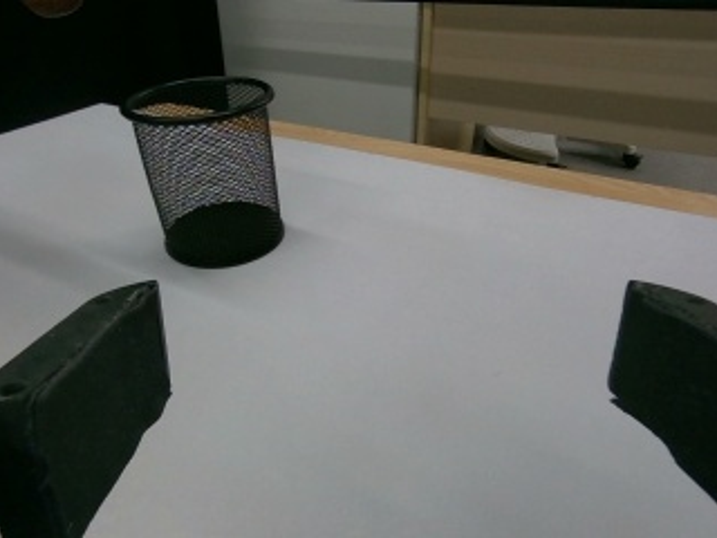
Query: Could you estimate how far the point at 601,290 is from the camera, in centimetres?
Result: Roughly 28.7 cm from the viewpoint.
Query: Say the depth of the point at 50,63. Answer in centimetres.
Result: Approximately 106.6 cm.
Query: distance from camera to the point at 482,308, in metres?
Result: Its depth is about 0.274 m.
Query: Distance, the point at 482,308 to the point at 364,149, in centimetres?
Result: My estimate is 30.3 cm.
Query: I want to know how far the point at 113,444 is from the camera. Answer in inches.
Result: Depth: 2.8 in.
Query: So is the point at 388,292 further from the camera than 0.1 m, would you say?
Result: yep
